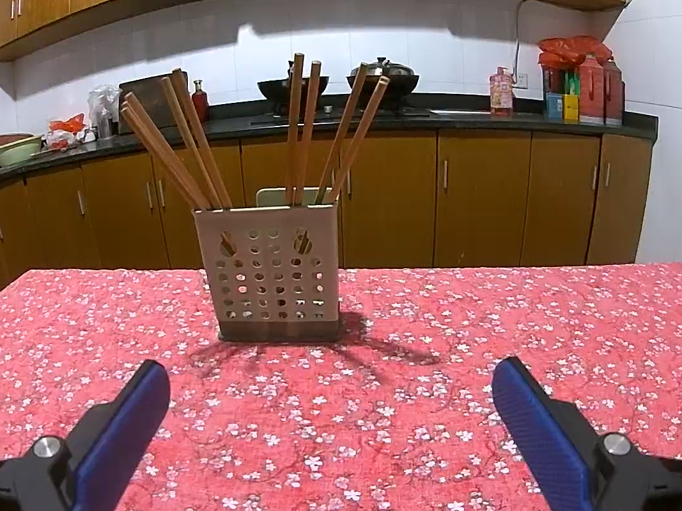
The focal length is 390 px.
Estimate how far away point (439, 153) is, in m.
1.43
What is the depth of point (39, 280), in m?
0.53
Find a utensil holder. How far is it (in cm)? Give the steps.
Location: (271, 260)
Endpoints: (207, 277), (337, 272)
Size in the image = √((337 − 207)² + (277 − 272)²) = 130 px
Real size ≈ 12.6 cm
Distance from the camera = focal length × real size / size in the image = 390 × 12.6 / 130 = 37.8 cm
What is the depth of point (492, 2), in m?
1.65
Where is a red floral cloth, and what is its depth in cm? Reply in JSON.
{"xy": [342, 503], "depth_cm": 21.5}
